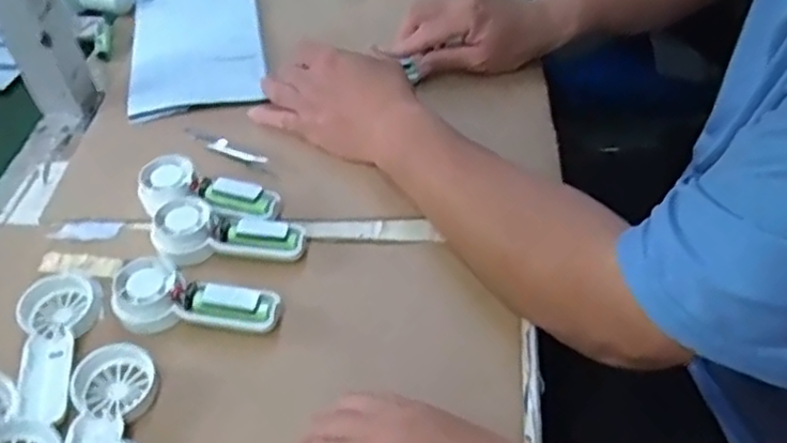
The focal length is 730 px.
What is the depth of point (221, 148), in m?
0.612
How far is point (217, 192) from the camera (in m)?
0.544
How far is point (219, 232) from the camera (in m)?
0.512
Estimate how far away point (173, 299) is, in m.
0.468
